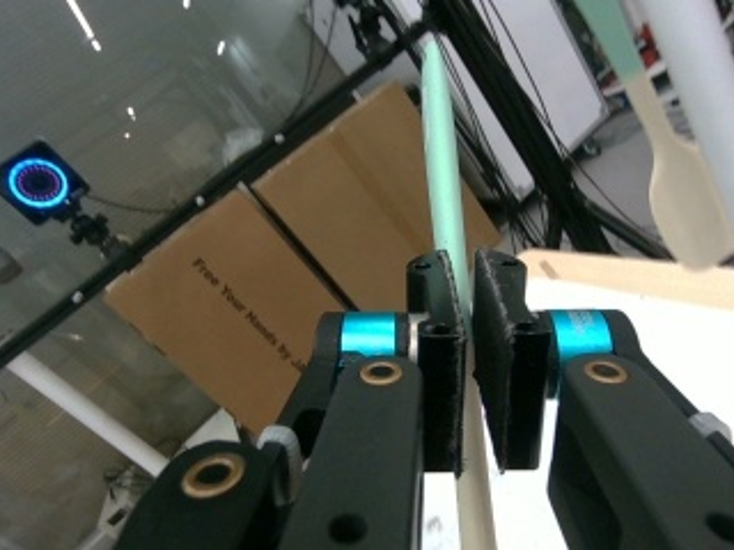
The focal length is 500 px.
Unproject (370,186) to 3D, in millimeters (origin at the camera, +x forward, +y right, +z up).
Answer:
(2127, 20, 376)

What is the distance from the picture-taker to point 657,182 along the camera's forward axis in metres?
0.22

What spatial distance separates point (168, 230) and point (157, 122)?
4.950 feet

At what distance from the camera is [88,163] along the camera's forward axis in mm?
2469

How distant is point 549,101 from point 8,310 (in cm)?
286.0

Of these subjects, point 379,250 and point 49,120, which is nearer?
point 379,250

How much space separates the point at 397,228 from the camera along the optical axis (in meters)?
2.19

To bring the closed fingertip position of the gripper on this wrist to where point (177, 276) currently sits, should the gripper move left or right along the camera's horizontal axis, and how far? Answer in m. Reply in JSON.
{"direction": "left", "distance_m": 0.741}

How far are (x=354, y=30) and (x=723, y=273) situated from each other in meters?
1.12

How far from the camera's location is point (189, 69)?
8.228ft

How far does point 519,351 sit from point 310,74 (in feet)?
9.29

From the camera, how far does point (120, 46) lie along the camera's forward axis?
2420 millimetres

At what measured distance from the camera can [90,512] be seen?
2.81 metres

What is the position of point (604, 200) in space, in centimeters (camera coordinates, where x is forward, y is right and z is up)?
(205.3, 102.2, 32.1)

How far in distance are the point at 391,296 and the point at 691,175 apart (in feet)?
6.68

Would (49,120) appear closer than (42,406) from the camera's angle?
Yes

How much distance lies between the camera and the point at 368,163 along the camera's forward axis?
211.3cm

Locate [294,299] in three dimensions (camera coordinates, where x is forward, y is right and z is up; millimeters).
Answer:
(2128, -297, -101)

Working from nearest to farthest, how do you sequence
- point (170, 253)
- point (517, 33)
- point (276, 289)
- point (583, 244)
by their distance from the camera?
point (583, 244), point (170, 253), point (276, 289), point (517, 33)

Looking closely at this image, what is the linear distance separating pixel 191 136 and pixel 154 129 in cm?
16.6

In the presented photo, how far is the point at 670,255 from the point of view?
140.2 cm

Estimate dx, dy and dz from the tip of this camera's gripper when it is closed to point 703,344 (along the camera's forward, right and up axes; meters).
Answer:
(0.330, 0.298, -0.058)

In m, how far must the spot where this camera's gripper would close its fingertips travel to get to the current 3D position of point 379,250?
2.08

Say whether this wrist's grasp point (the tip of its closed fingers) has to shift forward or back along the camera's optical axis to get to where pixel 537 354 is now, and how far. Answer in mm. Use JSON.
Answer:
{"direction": "back", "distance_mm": 34}

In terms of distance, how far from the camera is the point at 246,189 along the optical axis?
212.4cm

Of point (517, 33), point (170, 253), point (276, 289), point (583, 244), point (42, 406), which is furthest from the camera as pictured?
point (42, 406)
